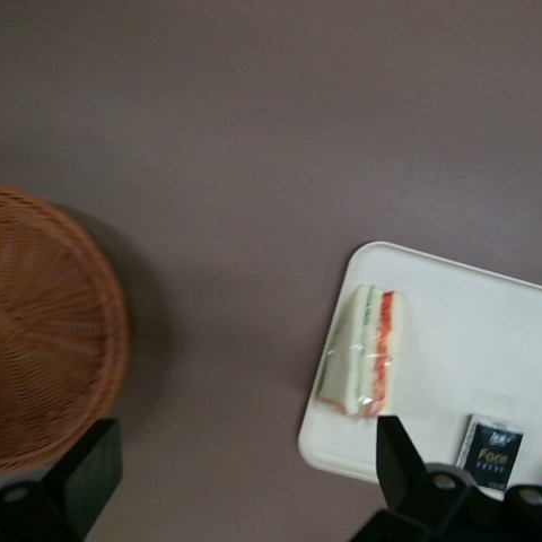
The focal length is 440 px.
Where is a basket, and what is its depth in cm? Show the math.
Pixel: (36, 321)
Endpoints: (35, 198), (35, 465)
Size in the image = 465 - 198 = 267 px
Physical size ≈ 27.4 cm
Depth = focal length * physical size / size in the image = 440 * 27.4 / 267 = 45.2 cm
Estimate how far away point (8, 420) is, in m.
0.48
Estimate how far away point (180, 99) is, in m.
0.46
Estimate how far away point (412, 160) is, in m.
0.47
